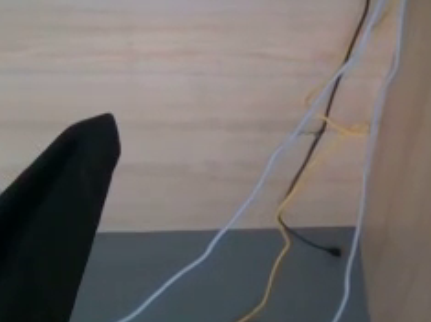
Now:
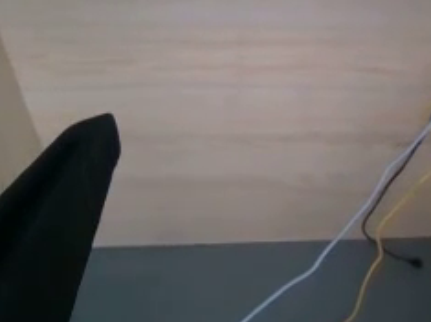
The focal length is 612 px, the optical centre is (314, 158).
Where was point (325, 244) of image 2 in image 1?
[245, 232]
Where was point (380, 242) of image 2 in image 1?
[300, 231]
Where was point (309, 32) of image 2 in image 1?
[191, 15]
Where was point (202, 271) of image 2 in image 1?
[119, 257]
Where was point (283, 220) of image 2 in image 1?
[198, 207]
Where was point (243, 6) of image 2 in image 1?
out of view
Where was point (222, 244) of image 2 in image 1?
[142, 231]
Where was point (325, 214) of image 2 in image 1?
[240, 202]
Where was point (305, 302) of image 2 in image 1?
[217, 289]
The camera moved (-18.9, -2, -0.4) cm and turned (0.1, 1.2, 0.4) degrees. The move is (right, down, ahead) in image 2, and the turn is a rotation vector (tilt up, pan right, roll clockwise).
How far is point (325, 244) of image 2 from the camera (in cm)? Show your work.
In image 1: (245, 232)
Lens distortion: small
Corrected for the turn = (245, 232) rotated by (-0.1, -1.2, -0.4) degrees = (232, 234)
Shift in x = 232 - 325 = -93 px
Pixels from centre = 232 - 314 = -82 px
Depth = (focal length · move right - pixels from centre · move ahead) / shift = (612 · (-18.9) - (-82) · (-0.4)) / (-93) = (-11566.8 - 32.8) / (-93) = -11599.6 / (-93) = 124.7 cm
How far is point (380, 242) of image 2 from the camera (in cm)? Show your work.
In image 1: (300, 231)
Lens distortion: small
Corrected for the turn = (300, 231) rotated by (-0.1, -1.2, -0.4) degrees = (288, 232)
Shift in x = 288 - 380 = -92 px
Pixels from centre = 288 - 314 = -26 px
Depth = (focal length · move right - pixels from centre · move ahead) / shift = (612 · (-18.9) - (-26) · (-0.4)) / (-92) = (-11566.8 - 10.4) / (-92) = -11577.2 / (-92) = 125.8 cm
